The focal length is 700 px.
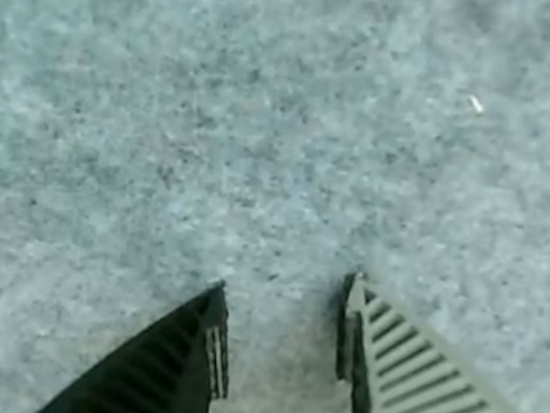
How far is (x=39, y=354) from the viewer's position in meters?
0.128

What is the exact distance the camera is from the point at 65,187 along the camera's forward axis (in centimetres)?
11.1

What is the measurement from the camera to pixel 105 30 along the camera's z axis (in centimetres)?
9.9

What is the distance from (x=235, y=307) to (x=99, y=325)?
2.5 centimetres

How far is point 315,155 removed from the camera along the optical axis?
108 mm

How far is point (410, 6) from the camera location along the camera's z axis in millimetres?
96

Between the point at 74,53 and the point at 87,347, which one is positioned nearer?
the point at 74,53

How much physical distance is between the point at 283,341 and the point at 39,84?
0.060 meters

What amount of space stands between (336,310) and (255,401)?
1.02 inches

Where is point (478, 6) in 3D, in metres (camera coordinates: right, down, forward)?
(0.028, -0.027, 0.096)

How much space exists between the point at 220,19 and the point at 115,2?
0.048 feet

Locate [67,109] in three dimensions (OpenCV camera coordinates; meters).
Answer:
(-0.031, -0.015, 0.104)

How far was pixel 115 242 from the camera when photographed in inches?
4.55

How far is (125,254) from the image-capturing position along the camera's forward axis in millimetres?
117

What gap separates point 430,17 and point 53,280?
7.5 centimetres

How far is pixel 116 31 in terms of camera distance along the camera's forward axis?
99mm

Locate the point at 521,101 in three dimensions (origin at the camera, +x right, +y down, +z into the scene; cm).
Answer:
(3.6, -1.5, 10.3)

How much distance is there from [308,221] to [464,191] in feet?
0.082

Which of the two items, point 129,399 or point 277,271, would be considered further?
point 277,271

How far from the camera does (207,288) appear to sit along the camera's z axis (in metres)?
0.120
